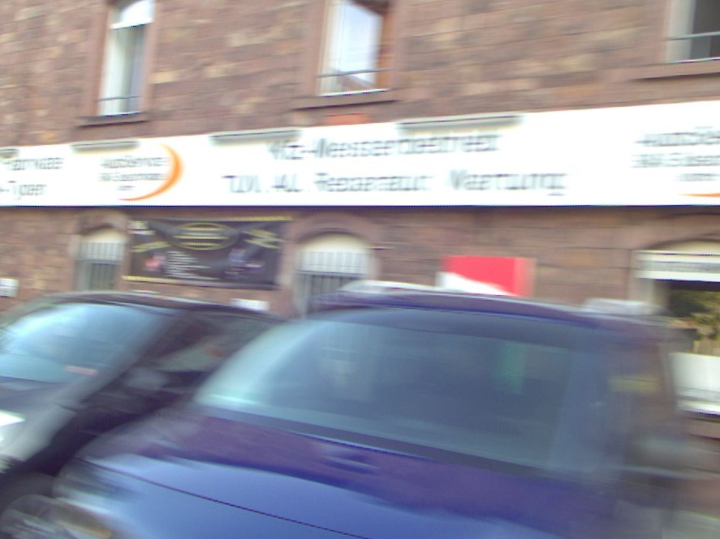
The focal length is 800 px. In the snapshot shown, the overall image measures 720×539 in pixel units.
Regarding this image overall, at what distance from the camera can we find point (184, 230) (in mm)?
11937

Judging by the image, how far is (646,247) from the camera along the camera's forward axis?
28.7 ft

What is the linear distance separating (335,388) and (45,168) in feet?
35.1

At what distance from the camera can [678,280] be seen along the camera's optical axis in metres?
8.54

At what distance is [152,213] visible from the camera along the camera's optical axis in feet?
40.3

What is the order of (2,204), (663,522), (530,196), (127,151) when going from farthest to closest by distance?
(2,204)
(127,151)
(530,196)
(663,522)

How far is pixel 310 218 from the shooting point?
1083 centimetres

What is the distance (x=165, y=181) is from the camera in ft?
39.3

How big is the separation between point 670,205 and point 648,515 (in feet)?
19.1

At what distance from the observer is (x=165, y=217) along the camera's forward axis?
12118 mm

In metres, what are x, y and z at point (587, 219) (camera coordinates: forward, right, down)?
(9.05, 2.44, -0.51)

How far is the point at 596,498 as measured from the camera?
259cm

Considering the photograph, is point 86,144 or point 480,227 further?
point 86,144

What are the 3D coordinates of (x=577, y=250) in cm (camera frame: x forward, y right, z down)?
(905, 235, -17)

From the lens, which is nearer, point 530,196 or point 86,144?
point 530,196

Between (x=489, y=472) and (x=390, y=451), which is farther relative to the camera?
(x=390, y=451)

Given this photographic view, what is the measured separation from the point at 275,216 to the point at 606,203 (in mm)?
4398

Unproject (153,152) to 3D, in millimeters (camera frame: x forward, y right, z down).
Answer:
(12210, -3161, -1703)

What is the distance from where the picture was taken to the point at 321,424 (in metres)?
2.87

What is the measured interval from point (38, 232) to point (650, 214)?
32.4 ft

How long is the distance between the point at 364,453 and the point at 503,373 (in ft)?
12.4

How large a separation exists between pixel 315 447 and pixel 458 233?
24.0ft

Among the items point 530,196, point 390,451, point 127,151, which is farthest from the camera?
point 127,151
